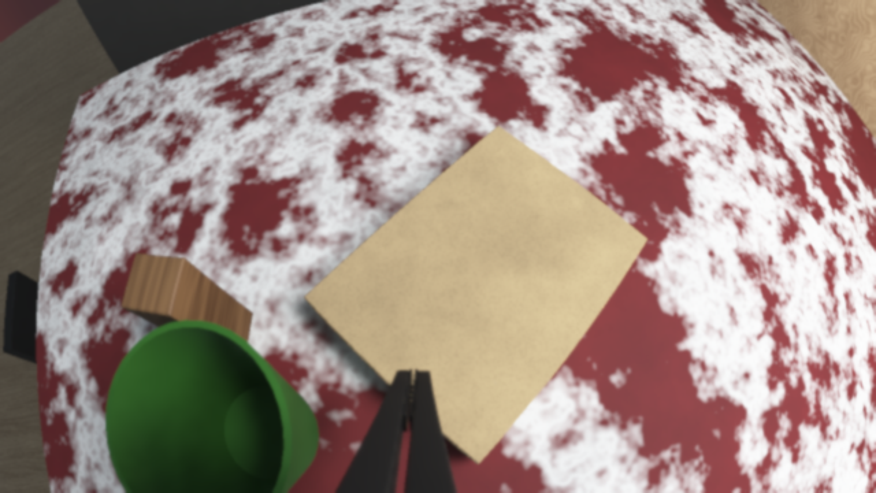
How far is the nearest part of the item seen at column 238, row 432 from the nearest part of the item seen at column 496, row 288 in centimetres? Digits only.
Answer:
3.8
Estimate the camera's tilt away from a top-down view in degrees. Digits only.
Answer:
25
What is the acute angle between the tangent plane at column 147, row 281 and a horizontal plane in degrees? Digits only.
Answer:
0
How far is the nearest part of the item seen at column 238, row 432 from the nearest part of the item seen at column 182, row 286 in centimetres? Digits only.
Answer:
0.6
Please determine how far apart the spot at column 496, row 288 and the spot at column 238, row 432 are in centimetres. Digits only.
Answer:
17.6
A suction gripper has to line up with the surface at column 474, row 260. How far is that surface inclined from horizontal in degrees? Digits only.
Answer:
0
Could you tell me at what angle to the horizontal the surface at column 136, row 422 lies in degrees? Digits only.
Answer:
82
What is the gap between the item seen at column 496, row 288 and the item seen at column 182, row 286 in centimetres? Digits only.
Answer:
4.1
